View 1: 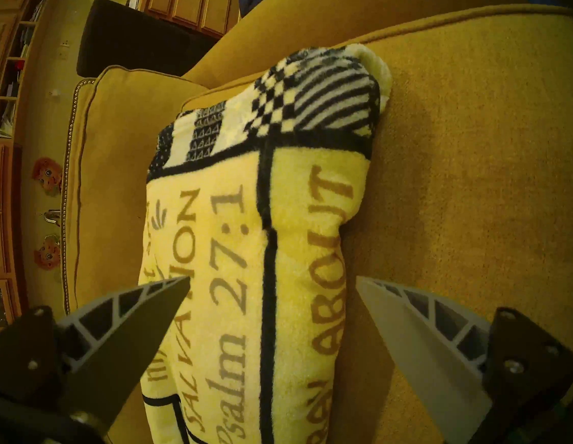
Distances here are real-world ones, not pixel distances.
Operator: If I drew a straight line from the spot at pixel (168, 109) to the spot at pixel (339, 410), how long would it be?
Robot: 57.7 centimetres
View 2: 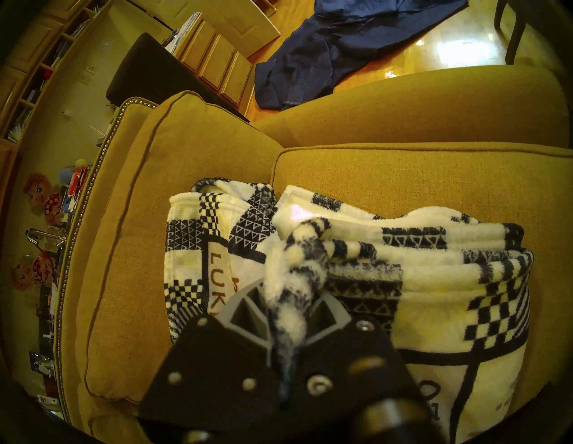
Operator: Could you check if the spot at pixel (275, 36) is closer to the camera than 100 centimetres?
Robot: no
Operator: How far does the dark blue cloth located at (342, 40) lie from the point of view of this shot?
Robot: 123.3 centimetres
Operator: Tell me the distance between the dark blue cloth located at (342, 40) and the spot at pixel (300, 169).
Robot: 141.4 centimetres
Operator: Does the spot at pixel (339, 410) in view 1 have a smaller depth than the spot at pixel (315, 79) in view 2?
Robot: yes
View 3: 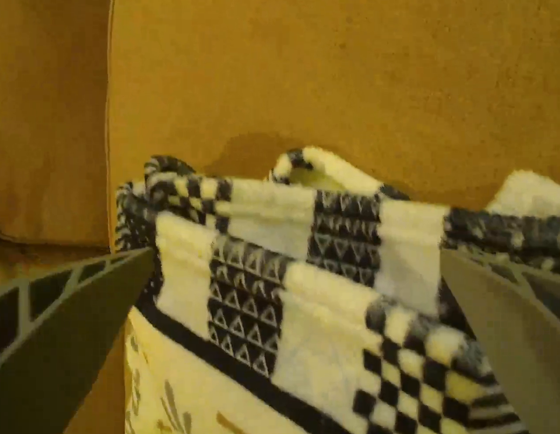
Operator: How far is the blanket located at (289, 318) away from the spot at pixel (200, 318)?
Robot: 6.2 centimetres
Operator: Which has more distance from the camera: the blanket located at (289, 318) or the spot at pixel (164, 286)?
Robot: the spot at pixel (164, 286)
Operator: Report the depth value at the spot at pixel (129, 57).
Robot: 41.9 centimetres
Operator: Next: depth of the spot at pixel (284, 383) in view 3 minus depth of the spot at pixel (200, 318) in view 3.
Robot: -3.4 centimetres
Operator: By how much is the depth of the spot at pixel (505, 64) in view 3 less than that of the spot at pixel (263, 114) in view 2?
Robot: 151.5 centimetres
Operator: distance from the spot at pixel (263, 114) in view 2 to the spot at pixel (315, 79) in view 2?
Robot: 49.8 centimetres
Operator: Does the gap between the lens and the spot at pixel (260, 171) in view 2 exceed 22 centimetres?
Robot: yes
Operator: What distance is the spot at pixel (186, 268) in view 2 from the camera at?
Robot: 33.7 centimetres
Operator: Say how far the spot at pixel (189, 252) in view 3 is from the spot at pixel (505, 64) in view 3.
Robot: 17.9 centimetres
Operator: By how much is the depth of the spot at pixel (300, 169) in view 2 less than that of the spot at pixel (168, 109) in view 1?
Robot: 12.4 centimetres
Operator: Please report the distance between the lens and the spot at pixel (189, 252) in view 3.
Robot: 23.3 centimetres
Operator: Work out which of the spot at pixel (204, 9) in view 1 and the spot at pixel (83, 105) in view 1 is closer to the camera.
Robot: the spot at pixel (83, 105) in view 1
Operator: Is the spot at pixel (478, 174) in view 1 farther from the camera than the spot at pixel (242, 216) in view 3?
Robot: no
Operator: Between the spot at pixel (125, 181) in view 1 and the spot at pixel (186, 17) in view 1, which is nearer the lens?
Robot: the spot at pixel (125, 181) in view 1
